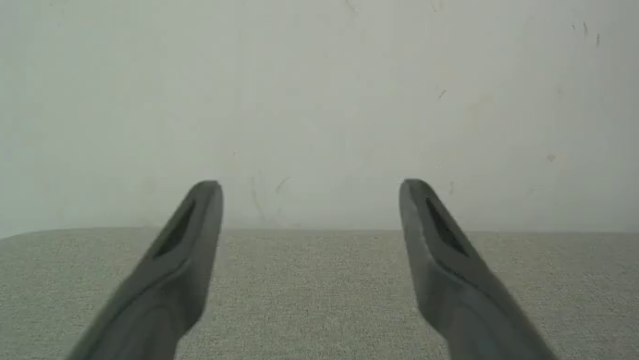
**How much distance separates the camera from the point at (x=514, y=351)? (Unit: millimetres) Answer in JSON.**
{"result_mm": 65}

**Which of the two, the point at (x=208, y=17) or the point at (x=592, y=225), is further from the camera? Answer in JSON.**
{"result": "point at (x=592, y=225)"}

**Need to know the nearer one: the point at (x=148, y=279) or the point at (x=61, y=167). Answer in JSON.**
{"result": "point at (x=148, y=279)"}

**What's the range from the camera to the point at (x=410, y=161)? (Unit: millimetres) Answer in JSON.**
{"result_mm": 594}

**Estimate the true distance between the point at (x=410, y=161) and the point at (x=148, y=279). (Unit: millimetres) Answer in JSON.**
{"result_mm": 538}

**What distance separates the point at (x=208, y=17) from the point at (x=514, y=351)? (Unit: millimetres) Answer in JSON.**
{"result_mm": 519}

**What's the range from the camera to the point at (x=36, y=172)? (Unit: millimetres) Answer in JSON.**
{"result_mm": 607}

